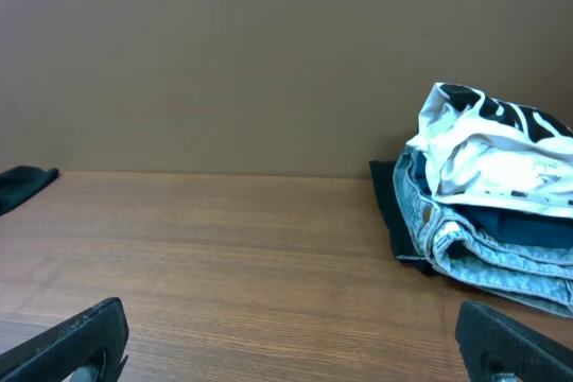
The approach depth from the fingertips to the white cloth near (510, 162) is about 25.6cm.
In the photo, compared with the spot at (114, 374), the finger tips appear higher.
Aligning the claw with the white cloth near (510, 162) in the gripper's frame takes 21.3cm to the right and 4.7cm down.
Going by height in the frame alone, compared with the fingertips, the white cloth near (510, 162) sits higher.
